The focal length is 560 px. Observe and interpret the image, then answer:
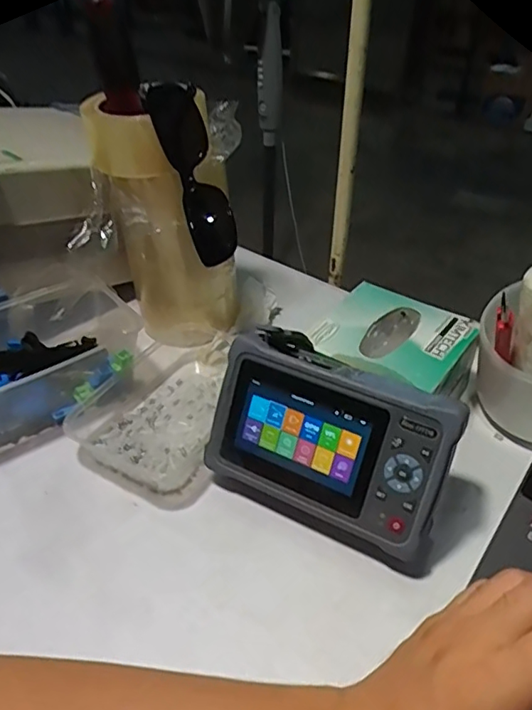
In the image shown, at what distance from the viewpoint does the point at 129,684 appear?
0.280 m

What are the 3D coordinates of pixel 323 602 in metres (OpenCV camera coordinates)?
(0.039, 0.167, 0.378)

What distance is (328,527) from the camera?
39.3 centimetres

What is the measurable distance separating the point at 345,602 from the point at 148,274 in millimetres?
351

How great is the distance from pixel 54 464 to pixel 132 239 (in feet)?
0.685

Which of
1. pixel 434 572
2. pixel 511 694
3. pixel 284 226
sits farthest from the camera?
pixel 284 226

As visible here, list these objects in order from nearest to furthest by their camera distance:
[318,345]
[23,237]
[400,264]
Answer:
[318,345], [23,237], [400,264]

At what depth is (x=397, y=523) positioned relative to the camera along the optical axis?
1.202 feet

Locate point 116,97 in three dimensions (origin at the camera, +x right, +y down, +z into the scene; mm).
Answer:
(-129, -224, 487)

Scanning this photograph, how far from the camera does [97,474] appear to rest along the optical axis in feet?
1.478

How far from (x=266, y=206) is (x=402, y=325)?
4.434ft

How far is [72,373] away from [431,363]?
307 millimetres

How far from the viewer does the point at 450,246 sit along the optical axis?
226.6 cm

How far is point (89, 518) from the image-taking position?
41.8 centimetres

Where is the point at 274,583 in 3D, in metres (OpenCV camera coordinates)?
(0.006, 0.160, 0.392)

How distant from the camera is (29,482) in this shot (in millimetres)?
446

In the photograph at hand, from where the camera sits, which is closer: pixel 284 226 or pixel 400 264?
pixel 284 226

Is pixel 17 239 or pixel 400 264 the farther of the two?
pixel 400 264

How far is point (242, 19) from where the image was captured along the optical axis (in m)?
1.313

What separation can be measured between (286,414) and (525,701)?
0.704 ft

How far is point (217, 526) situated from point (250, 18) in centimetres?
130.3

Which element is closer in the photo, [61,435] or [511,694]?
[511,694]

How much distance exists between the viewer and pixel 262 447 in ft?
1.335
